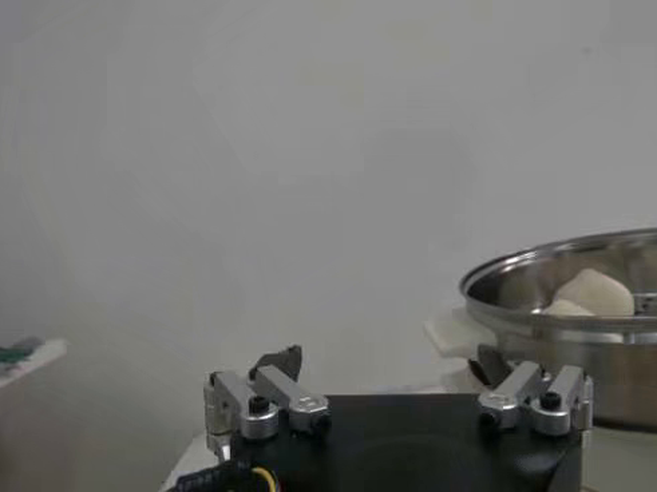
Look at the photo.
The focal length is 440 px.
Question: What's the distance from my viewpoint to the steamer at 633,350? Reply in plain English.
Answer: I'd say 239 mm.

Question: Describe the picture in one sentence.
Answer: A robot gripper's two jaws reach toward a round metal pot holding pale, rounded pieces, in front of a plain grey-white wall.

Question: How far back from the lens is the spot at 399,183? Reply in plain English.
Answer: The camera is 652 mm from the spot at 399,183.

Question: What's the distance from my viewpoint to the spot at 179,237? Reply in plain English.
Answer: The depth is 684 mm.

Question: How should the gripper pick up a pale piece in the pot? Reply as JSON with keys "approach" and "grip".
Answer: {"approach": "from above, clear of the metal rim", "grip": "gentle, in case it is soft"}

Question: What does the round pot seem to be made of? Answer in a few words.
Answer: Shiny metal, likely stainless steel.

